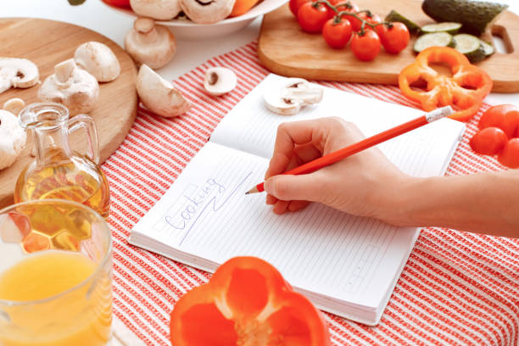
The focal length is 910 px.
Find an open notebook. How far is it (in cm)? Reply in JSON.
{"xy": [305, 235], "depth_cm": 69.2}
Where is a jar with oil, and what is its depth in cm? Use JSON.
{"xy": [61, 159], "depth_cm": 67.4}
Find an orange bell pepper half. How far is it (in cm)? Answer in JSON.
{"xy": [446, 86], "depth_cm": 85.6}
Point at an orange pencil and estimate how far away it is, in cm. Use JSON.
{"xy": [364, 145], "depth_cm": 67.8}
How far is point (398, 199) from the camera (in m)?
0.67
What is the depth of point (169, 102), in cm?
80.9
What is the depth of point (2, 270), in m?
0.59
